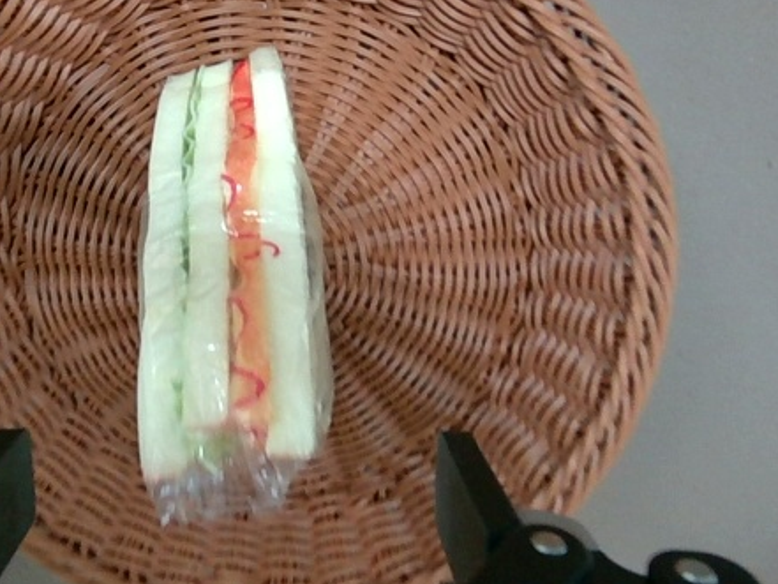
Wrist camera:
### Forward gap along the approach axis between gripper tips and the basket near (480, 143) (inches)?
The axial distance from the jaws to the basket near (480, 143) is 4.8 in.

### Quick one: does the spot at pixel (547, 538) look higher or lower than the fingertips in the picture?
The spot at pixel (547, 538) is lower in the picture.

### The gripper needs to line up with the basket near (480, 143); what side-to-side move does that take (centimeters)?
I need to move sideways to line up with the basket near (480, 143), and the move is 8.9 cm to the right.

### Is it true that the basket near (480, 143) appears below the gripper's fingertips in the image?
No.

